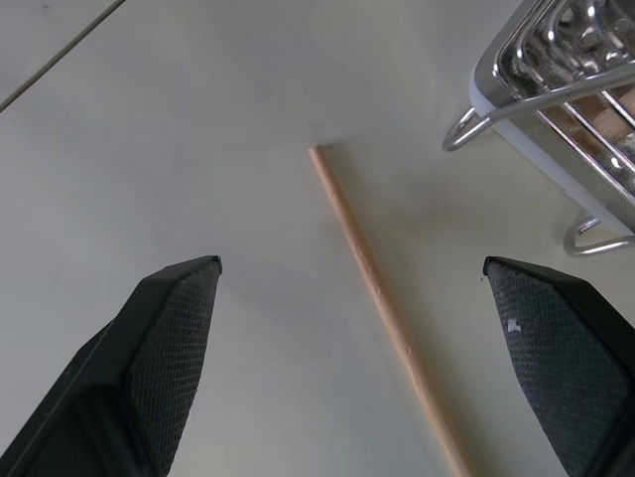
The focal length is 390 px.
Tell me if the surface at [594, 293] is nearer to the camera than 2.1 in. (yes/no)
No.

Tell me if the surface at [322, 139] is nearer to the camera than 9 in. (yes/no)
Yes.

Tell me if the surface at [445, 352] is nearer to the camera than 9 in. (yes/no)
Yes.

